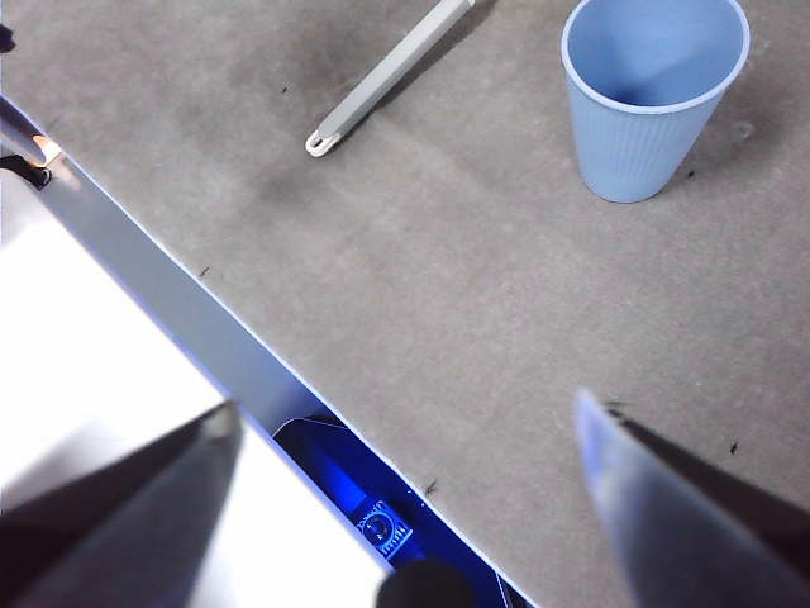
gripper to the cup at pixel [651, 63] move?? left right up down fwd back
(Unit: mm)

133 mm right / 81 mm up / 233 mm forward

Would you say the grey brush handle at pixel [361, 95] is left or right of the gripper?

left

What's the along-axis gap between the gripper tips and the grey brush handle at pixel [361, 95], in mm?

roughly 327 mm

How much up-down offset separates the grey brush handle at pixel [361, 95] from the TCP's approach line in the tool frame, in mm?

62 mm up

